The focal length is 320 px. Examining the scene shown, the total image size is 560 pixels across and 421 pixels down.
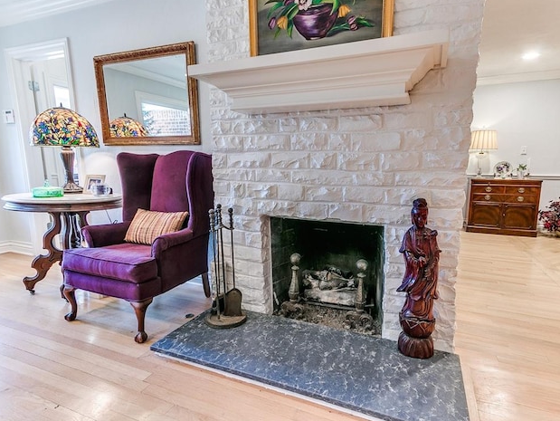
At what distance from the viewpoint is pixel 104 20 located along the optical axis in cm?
267

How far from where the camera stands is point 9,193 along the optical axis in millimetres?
3502

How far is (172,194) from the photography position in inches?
93.0

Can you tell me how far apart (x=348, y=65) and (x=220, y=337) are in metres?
1.54

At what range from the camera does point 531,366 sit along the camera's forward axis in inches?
63.9

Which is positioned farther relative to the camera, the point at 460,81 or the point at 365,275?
the point at 365,275

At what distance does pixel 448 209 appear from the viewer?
4.95 ft

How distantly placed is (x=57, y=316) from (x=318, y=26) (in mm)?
2456

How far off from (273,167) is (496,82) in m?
4.46

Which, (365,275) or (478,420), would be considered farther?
(365,275)

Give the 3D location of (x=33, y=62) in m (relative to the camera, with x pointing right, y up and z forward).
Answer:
(-2.52, 1.51, 3.25)

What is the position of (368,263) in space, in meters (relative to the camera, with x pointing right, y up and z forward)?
(0.58, -0.35, 2.06)

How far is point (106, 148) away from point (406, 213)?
2629mm

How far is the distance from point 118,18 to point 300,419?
3099mm

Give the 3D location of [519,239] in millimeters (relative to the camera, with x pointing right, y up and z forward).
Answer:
(3194, -386, 4208)

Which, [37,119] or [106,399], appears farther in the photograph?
[37,119]

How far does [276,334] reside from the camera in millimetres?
1788

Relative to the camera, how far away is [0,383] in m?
1.52

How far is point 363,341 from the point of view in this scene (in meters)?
1.70

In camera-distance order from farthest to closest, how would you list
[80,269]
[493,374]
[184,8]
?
[184,8], [80,269], [493,374]

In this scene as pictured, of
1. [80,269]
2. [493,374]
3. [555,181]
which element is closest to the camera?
[493,374]

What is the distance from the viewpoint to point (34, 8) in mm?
2838

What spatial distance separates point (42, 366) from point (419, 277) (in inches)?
76.6
